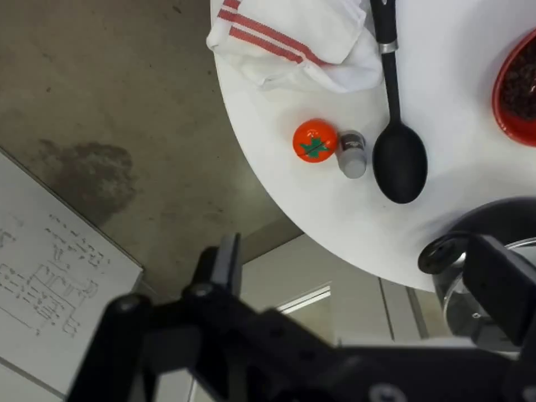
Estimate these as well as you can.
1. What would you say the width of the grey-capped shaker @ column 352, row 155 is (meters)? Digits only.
0.04
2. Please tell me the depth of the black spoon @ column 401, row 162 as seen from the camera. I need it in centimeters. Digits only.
54
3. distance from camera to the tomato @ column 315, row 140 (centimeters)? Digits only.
54
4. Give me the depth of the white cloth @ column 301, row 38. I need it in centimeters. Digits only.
48
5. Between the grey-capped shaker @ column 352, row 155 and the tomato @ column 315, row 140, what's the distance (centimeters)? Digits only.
5
